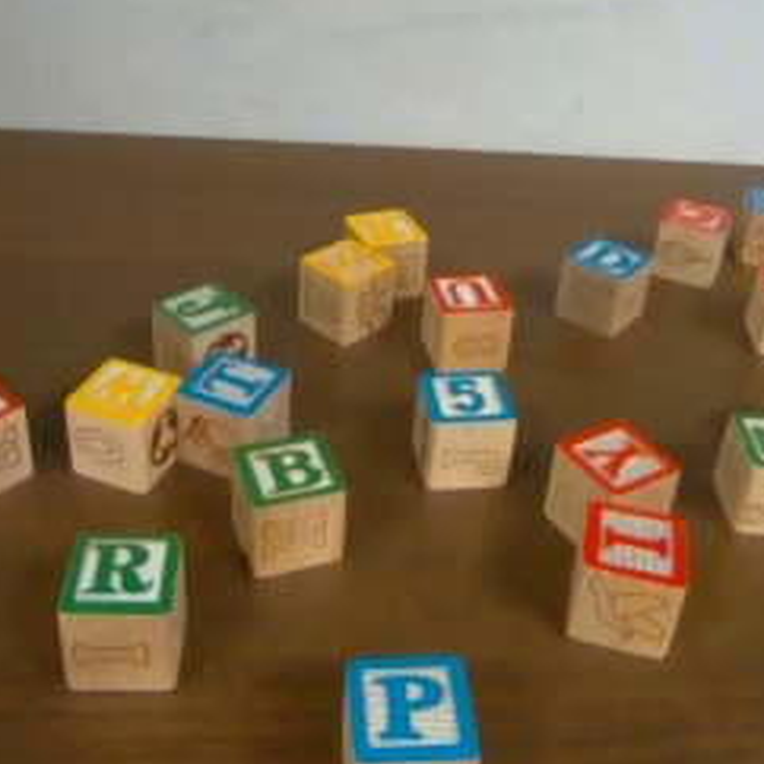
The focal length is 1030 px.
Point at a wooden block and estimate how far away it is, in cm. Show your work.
Position in the image: (122, 610)
Endpoints: (122, 537), (122, 689)
Apparent span = 689 - 537 = 152 px
Actual span ≈ 4.1 cm
Depth = focal length * actual span / apparent span = 1030 * 4.1 / 152 = 27.8 cm
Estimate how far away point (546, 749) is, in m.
0.280
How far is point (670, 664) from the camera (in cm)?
30.7
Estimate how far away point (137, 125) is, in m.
0.623
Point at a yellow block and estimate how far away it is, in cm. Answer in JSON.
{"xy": [131, 391], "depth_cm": 35.6}
